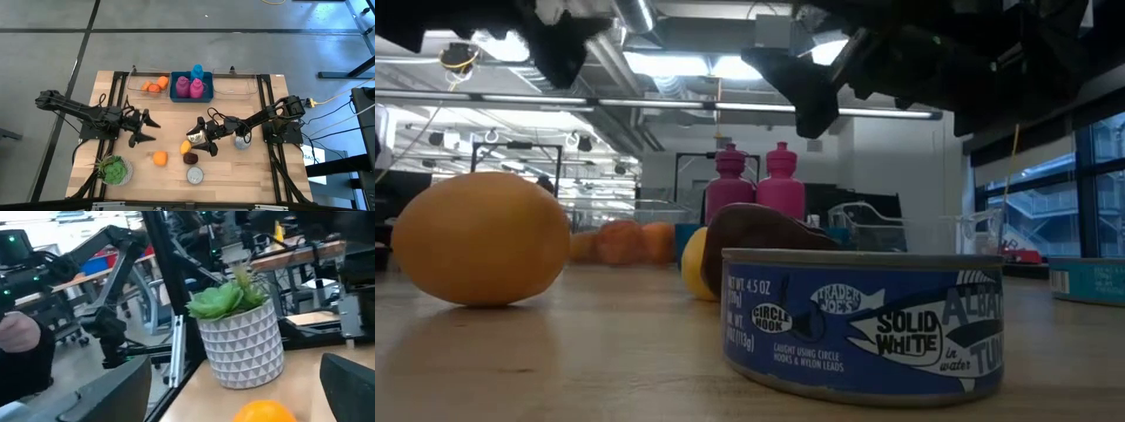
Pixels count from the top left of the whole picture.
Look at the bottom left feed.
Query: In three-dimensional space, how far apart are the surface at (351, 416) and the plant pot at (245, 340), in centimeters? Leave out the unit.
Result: 33.8
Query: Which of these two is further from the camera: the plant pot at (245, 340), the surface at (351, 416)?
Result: plant pot at (245, 340)
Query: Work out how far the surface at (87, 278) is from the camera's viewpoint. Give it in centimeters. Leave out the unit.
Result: 401.5
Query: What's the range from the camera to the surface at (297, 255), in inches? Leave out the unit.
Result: 62.6
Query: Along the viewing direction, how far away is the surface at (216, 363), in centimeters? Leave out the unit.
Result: 45.9
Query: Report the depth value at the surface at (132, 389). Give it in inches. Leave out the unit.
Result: 3.5
